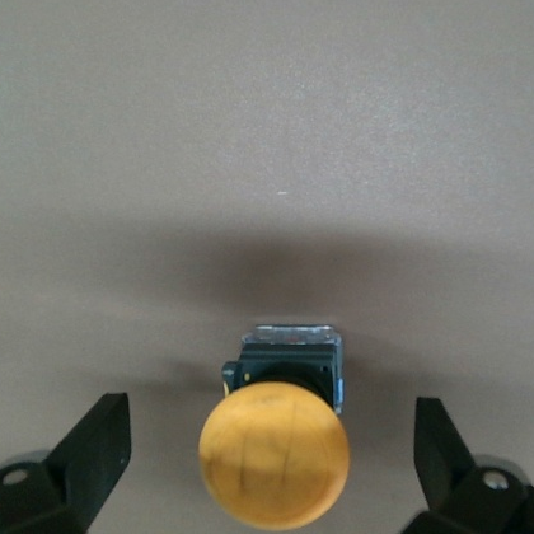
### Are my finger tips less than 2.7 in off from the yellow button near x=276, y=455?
yes

